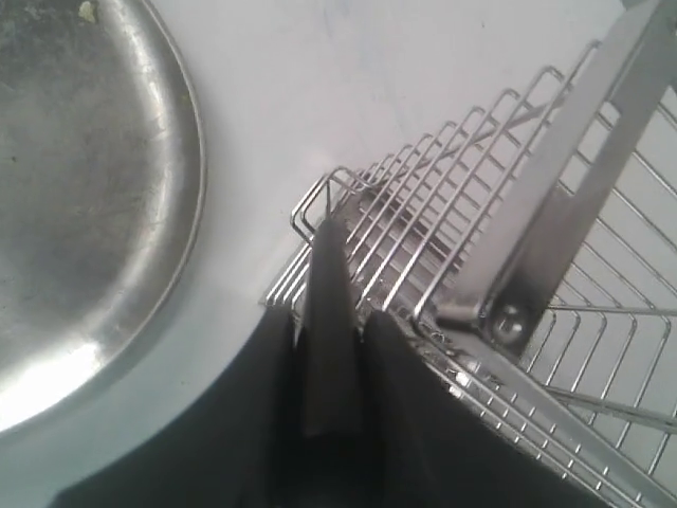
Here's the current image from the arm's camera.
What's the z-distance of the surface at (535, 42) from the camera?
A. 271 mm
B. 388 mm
B
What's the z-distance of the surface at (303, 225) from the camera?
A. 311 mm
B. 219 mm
A
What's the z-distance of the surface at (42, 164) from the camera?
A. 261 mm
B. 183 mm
A
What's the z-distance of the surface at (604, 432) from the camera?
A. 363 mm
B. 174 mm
A
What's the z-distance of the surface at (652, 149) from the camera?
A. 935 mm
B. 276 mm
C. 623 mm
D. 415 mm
D
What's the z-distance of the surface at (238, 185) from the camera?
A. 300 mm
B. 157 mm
A
